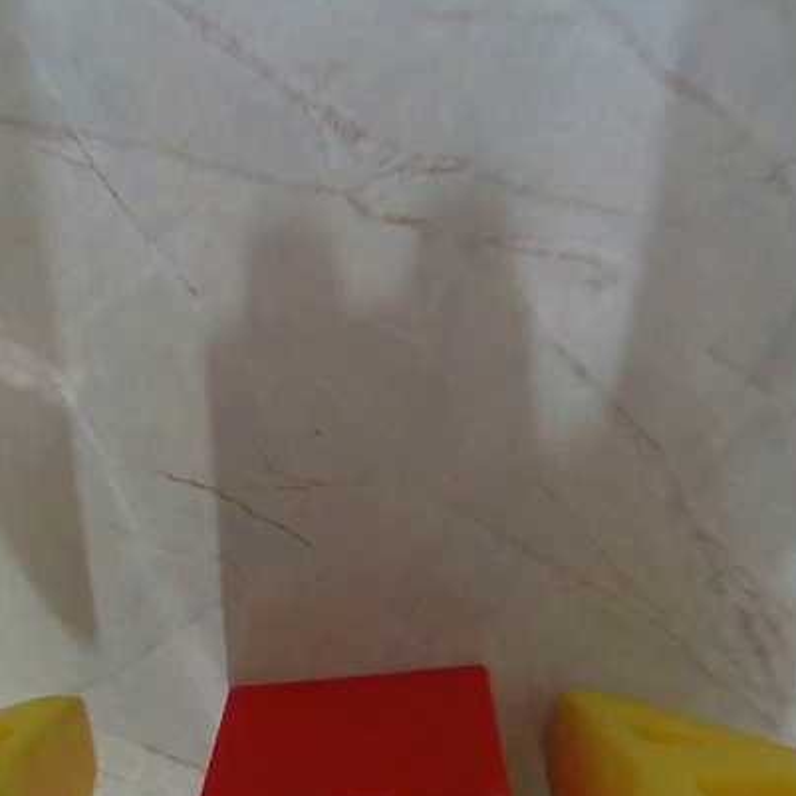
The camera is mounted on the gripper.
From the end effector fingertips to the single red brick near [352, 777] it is 0.5in.
